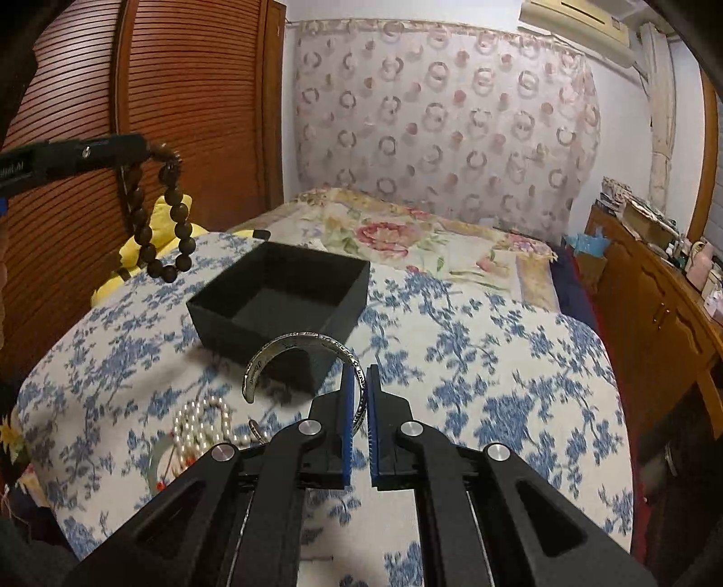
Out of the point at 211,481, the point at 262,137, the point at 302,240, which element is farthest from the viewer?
the point at 262,137

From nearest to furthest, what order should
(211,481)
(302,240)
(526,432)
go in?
(211,481)
(526,432)
(302,240)

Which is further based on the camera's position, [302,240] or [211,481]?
[302,240]

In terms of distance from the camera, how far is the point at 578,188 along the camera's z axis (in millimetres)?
1397

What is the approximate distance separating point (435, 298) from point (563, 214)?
1.965m

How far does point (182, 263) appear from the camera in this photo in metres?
0.168

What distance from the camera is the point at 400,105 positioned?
1.586 metres

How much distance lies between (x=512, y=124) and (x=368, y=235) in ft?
4.591

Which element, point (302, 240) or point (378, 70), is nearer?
point (302, 240)

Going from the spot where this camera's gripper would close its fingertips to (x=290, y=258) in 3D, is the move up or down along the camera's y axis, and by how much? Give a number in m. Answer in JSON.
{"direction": "up", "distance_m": 0.087}

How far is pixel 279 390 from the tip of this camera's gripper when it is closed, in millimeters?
115

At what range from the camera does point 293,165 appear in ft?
6.911

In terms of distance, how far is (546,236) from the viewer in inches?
66.75

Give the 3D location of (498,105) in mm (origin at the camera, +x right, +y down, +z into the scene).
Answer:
(934, -1346, 1343)

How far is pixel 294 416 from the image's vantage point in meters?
0.198

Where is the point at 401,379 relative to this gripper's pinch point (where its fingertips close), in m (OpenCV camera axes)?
(0.034, 0.028, 0.101)

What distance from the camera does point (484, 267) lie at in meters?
0.959

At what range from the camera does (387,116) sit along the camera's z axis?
5.462ft

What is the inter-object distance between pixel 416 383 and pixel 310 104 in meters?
2.277

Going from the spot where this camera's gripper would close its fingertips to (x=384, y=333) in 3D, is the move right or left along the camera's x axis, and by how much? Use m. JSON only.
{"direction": "right", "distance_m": 0.023}

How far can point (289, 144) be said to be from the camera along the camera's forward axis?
6.469 feet

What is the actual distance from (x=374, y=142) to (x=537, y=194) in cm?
125.0

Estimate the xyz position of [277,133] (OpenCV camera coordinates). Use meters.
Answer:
(-0.621, -1.289, 1.748)

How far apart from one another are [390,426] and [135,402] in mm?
244

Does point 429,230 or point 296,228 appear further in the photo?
point 429,230

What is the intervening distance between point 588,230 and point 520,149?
0.780m

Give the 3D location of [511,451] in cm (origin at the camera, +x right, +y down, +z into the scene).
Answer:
(4.3, 4.1, 6.2)
